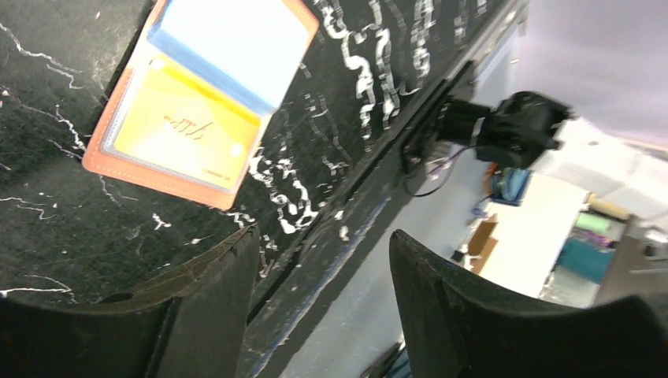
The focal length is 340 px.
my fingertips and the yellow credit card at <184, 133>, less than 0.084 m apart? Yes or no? No
